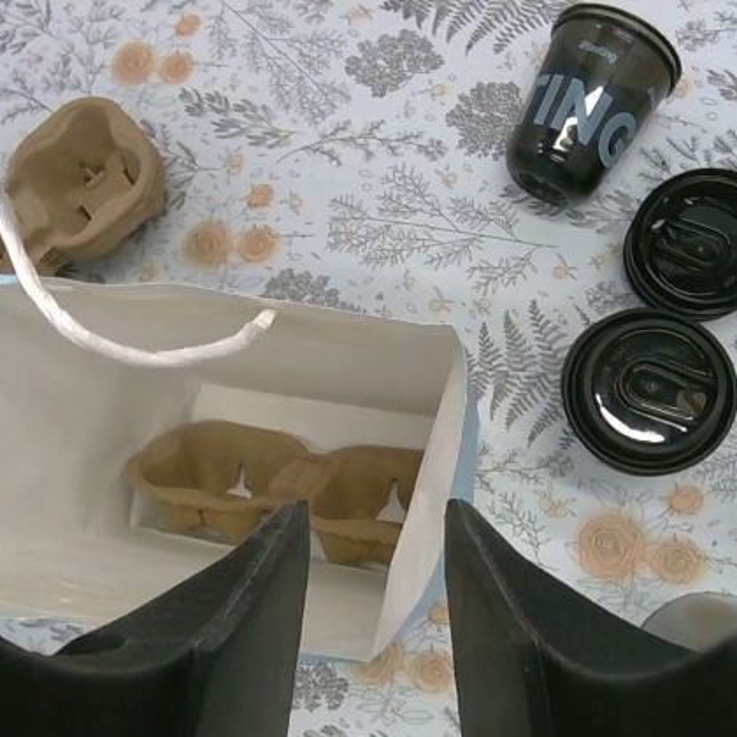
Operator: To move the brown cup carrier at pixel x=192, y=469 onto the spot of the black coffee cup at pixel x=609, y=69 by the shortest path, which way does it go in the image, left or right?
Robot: right
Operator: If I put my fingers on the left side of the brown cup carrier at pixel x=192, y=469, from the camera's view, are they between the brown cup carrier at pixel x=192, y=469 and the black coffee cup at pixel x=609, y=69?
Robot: no
